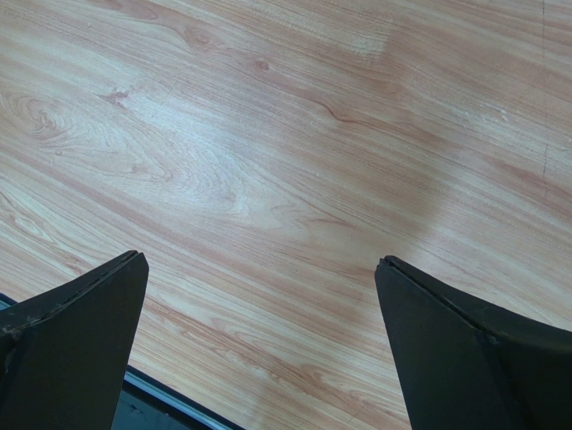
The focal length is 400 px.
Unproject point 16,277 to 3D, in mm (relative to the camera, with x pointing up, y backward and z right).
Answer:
(-55, -335, -237)

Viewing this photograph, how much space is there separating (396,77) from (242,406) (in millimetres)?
264

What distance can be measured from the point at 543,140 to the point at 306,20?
0.512 ft

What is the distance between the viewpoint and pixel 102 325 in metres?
0.108

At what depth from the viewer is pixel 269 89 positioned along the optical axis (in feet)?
0.857

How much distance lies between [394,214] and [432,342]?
166mm

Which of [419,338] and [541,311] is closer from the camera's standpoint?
[419,338]

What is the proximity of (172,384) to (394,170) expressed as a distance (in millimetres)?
241

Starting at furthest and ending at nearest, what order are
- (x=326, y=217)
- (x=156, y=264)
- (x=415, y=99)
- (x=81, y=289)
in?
(x=156, y=264), (x=326, y=217), (x=415, y=99), (x=81, y=289)

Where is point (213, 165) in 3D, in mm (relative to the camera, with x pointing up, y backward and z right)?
(35, -279, -51)

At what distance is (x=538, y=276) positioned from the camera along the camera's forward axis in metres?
0.252

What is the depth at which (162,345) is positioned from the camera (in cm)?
31.7

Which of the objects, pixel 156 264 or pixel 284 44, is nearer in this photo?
pixel 284 44

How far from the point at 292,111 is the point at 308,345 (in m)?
0.165

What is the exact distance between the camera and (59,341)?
3.36 inches

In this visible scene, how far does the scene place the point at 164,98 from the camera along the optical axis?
27.6 centimetres

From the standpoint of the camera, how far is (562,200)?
0.791 feet

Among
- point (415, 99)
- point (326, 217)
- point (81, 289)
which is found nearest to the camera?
point (81, 289)

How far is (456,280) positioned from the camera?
0.262 m

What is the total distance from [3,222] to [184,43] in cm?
22.0

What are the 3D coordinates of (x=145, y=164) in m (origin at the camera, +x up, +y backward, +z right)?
(0.037, -0.289, -0.104)

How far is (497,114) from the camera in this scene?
23.9cm

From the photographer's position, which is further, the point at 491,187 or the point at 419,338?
the point at 491,187
